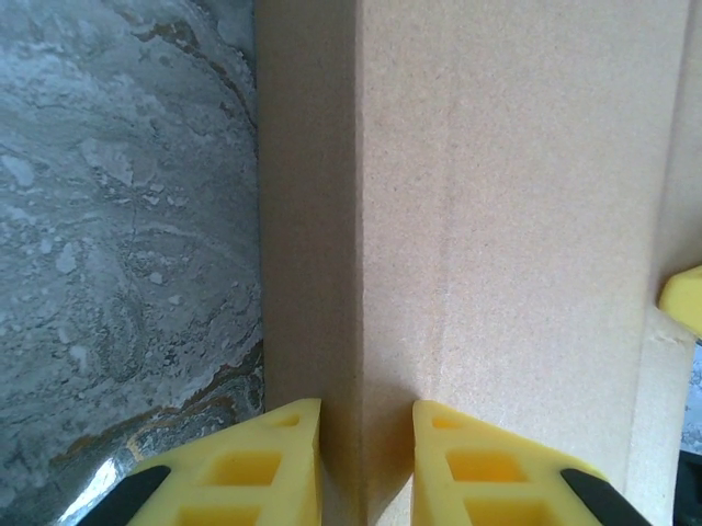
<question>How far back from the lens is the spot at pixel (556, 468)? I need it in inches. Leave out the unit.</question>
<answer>2.5</answer>
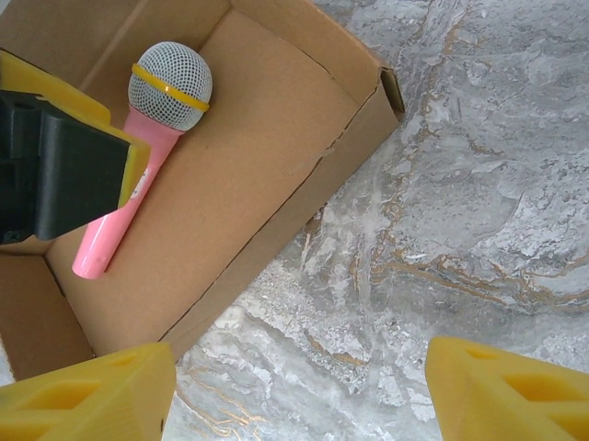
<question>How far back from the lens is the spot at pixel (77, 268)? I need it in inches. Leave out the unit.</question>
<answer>10.4</answer>
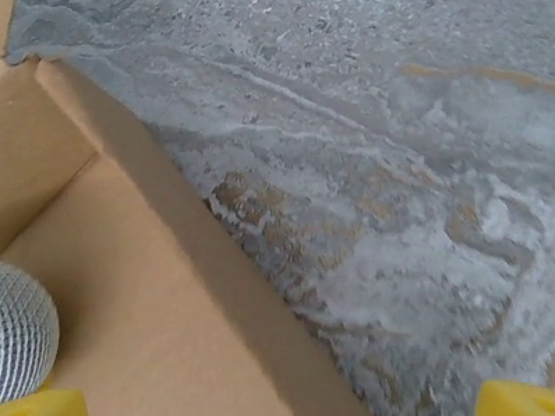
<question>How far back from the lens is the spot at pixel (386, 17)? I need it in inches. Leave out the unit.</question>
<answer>6.8</answer>
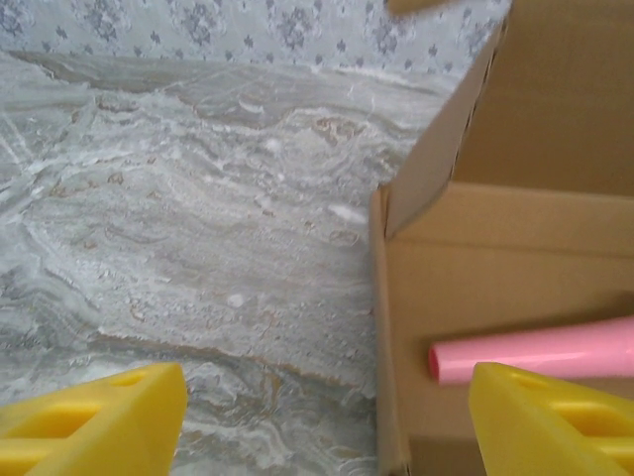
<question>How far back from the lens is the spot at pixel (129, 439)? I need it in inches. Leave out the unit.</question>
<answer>2.7</answer>
